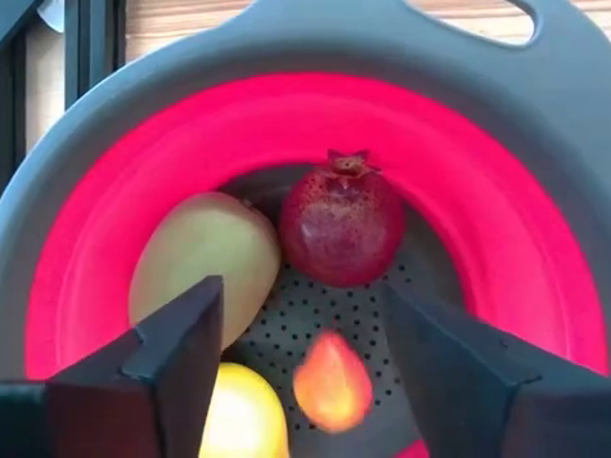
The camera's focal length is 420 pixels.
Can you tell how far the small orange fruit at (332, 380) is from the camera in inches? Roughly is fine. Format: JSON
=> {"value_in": 7}
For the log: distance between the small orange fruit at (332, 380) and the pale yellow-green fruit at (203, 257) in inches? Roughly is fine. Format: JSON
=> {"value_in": 3}
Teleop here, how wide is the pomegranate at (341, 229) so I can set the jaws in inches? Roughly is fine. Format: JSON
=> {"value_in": 2}
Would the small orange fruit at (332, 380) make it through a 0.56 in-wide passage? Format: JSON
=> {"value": false}
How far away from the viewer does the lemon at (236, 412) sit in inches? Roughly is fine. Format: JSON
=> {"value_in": 6}
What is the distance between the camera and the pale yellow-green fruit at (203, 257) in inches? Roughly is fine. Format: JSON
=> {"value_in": 6}
